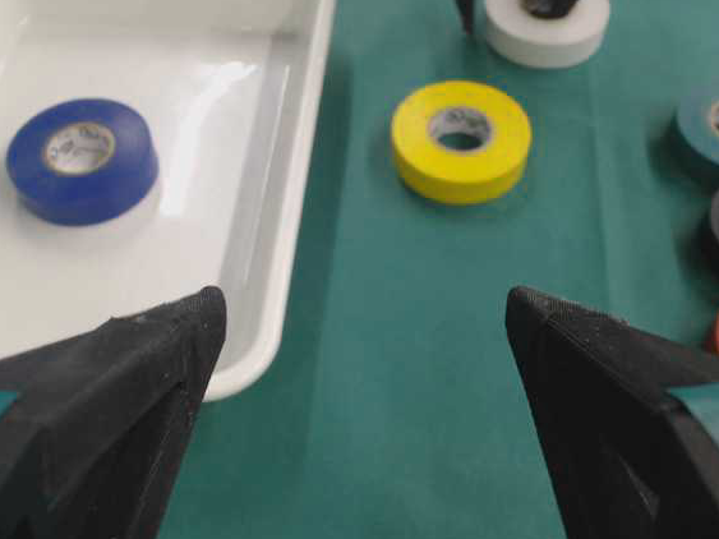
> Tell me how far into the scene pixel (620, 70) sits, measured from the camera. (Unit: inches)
about 19.5 inches
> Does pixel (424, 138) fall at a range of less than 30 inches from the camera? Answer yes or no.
yes
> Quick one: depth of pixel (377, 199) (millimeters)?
about 436 millimeters
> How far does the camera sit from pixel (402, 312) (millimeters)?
about 396 millimeters
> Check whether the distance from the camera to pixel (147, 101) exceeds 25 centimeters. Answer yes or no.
yes
